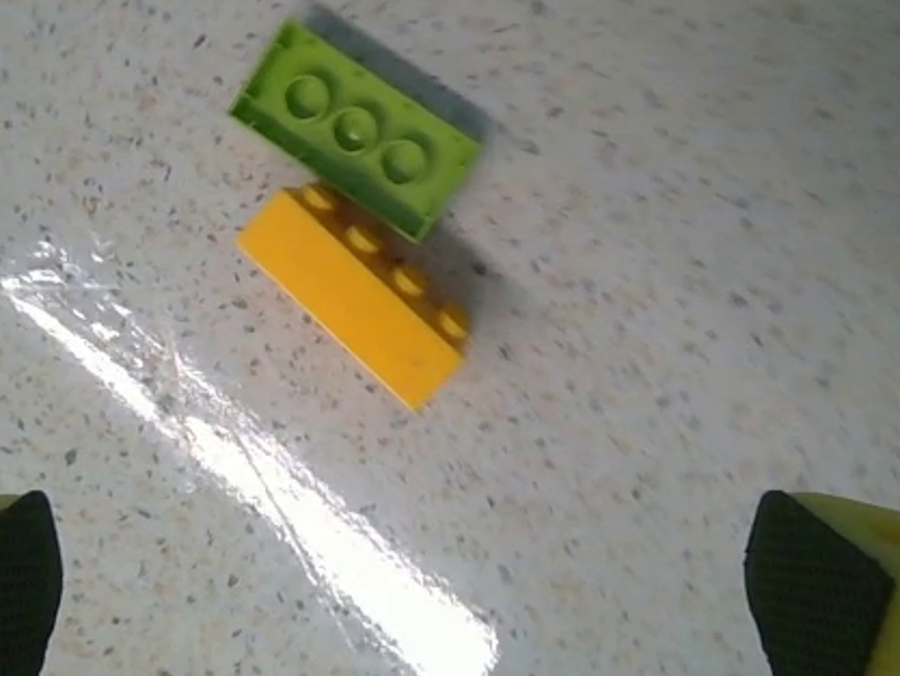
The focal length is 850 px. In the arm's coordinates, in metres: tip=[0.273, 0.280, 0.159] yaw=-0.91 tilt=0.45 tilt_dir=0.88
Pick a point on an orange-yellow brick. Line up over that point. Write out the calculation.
Orange-yellow brick: at (322, 251)
Where the gripper would land: (449, 354)
Error right in the picture ≈ -0.031 m
Error up in the picture ≈ 0.025 m
Picture right, in the arm's axes = (cos(yaw), sin(yaw)) = (cos(-0.91), sin(-0.91)) = (0.614, -0.790)
Picture up, in the arm's axes = (-sin(yaw), cos(yaw)) = (0.790, 0.614)
Move = error right × picture right + error up × picture up = -0.031 × (0.614, -0.790) + 0.025 × (0.790, 0.614) = (0.001, 0.040) m
Goal = tip + move = (0.273, 0.280) + (0.001, 0.040) = (0.274, 0.320) m
Distance to move = √(0.001² + 0.040²) = 0.040 m
Lined up to begin with (within 0.02 m)? 0.040 ≥ 0.02, so no
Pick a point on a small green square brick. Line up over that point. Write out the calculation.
Small green square brick: at (311, 100)
Where the gripper would land: (449, 354)
Error right in the picture ≈ -0.037 m
Error up in the picture ≈ 0.066 m
Picture right, in the arm's axes = (cos(yaw), sin(yaw)) = (cos(-0.91), sin(-0.91)) = (0.614, -0.790)
Picture up, in the arm's axes = (-sin(yaw), cos(yaw)) = (0.790, 0.614)
Move = error right × picture right + error up × picture up = -0.037 × (0.614, -0.790) + 0.066 × (0.790, 0.614) = (0.029, 0.070) m
Goal = tip + move = (0.273, 0.280) + (0.029, 0.070) = (0.302, 0.350) m
Distance to move = √(0.029² + 0.070²) = 0.076 m
Lined up to begin with (within 0.02 m)? 0.076 ≥ 0.02, so no
